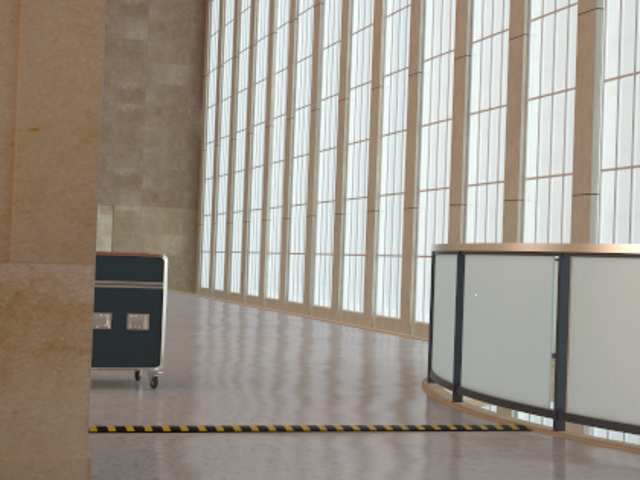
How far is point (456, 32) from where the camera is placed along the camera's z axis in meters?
32.1

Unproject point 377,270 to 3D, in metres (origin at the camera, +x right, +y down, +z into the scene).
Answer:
(1.61, 0.85, 37.74)

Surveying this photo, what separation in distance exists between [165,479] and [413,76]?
26.6m

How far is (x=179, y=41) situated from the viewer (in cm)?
6373

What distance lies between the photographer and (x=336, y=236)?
41403 mm

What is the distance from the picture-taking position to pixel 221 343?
23791 mm

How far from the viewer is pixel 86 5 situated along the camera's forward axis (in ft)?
29.9

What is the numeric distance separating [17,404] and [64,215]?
1283 mm

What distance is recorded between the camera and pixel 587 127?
2532 cm

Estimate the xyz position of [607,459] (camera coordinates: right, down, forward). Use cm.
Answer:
(233, 178, 1088)

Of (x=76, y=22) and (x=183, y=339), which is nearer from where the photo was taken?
(x=76, y=22)

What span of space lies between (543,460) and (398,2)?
27519 millimetres

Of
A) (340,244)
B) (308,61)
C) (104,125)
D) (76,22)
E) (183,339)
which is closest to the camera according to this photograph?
(76,22)

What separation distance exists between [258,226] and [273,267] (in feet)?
10.3

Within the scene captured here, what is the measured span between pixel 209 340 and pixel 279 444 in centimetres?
1344

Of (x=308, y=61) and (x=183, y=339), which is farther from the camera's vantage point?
(x=308, y=61)

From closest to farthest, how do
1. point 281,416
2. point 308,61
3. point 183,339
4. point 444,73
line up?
1. point 281,416
2. point 183,339
3. point 444,73
4. point 308,61

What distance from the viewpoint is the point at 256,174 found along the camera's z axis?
174 ft

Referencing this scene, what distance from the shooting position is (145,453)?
10468mm

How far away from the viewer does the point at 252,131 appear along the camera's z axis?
53.7 m

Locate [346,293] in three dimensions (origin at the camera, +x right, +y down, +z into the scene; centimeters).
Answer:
(81, 160, 4059)

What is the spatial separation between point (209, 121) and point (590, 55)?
39004mm

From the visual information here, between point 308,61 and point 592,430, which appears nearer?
point 592,430
